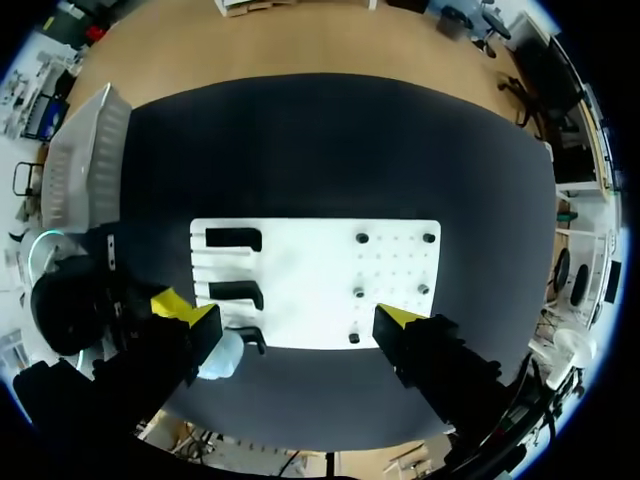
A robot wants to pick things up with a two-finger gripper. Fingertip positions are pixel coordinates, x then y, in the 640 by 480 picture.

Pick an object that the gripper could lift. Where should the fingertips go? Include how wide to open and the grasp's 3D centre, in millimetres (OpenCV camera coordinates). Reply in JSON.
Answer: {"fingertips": [[235, 256], [238, 216]], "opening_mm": 44, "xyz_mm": [-75, 3, 220]}

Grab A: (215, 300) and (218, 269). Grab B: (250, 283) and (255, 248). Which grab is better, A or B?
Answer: A

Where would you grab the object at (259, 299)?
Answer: [[240, 271], [240, 305]]

